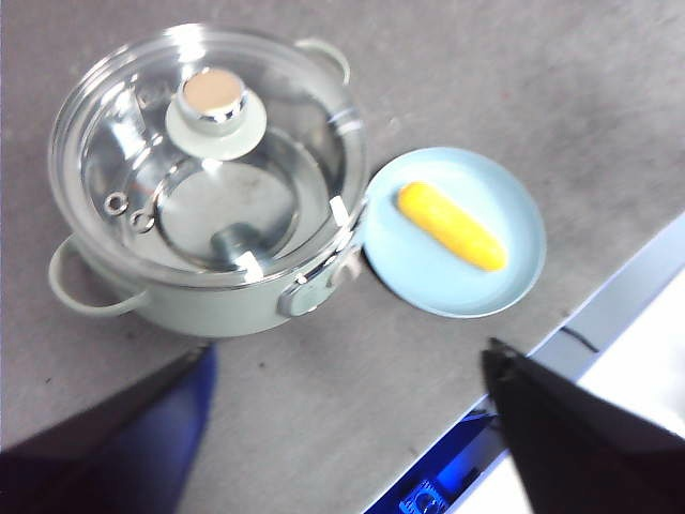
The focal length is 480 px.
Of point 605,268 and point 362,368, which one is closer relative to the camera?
point 362,368

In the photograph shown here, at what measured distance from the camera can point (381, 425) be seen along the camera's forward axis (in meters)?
0.443

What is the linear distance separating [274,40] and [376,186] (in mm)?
180

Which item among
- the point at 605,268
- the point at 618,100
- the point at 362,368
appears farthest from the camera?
the point at 618,100

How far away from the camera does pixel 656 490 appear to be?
6.9cm

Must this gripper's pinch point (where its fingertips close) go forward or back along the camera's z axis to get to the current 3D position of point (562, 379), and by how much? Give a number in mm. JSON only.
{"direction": "back", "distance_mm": 27}

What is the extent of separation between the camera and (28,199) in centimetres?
48.9

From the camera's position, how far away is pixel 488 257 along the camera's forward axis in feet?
1.633

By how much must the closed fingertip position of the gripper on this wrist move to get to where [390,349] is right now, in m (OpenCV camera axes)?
(0.039, 0.063, 0.340)

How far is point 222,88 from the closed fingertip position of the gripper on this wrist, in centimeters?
26.3

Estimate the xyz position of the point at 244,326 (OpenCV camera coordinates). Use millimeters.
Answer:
(-89, 57, 407)

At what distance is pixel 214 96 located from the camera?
0.331 meters

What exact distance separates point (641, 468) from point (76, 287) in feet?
1.611

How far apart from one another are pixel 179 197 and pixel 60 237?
0.423 feet

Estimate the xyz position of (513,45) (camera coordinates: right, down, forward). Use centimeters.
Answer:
(22.0, -28.7, 66.0)

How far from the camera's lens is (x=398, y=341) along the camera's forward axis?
18.77 inches

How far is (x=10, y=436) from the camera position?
1.320 feet

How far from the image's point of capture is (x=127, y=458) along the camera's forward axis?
0.287ft

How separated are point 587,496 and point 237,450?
15.08 inches

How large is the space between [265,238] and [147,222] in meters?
0.105

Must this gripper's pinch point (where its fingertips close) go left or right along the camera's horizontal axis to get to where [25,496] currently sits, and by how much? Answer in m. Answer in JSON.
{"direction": "left", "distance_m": 0.043}

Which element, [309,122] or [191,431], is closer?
[191,431]

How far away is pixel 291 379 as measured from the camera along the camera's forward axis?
450mm

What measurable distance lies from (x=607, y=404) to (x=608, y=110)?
0.650m

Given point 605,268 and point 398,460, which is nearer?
point 398,460

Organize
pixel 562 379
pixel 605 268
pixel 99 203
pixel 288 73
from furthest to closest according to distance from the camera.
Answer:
pixel 605 268, pixel 288 73, pixel 99 203, pixel 562 379

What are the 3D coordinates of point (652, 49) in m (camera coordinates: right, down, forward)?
(0.429, -0.296, 0.692)
